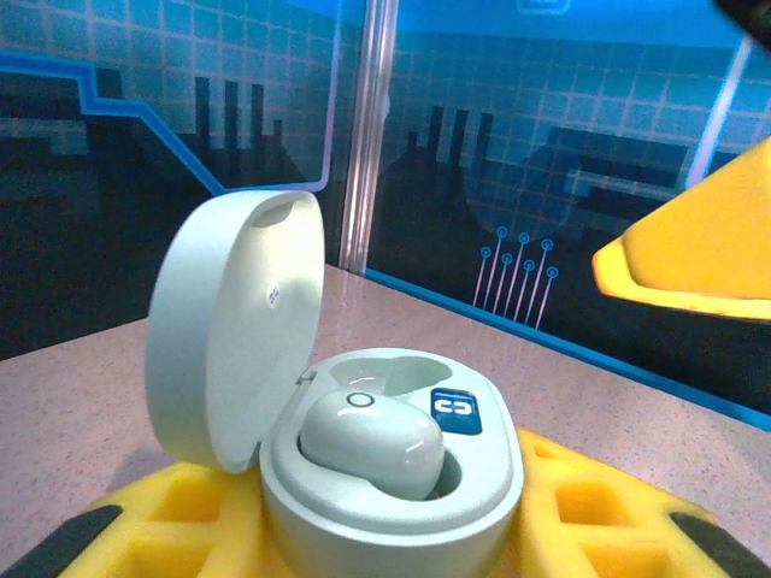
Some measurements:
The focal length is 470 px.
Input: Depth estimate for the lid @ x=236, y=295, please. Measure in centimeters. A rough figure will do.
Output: about 7 centimeters
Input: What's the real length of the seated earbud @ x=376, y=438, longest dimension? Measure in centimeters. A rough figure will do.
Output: about 2 centimeters
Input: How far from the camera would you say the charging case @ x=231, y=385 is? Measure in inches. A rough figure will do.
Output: about 3 inches
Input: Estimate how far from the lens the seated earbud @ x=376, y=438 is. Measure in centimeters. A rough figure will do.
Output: about 6 centimeters
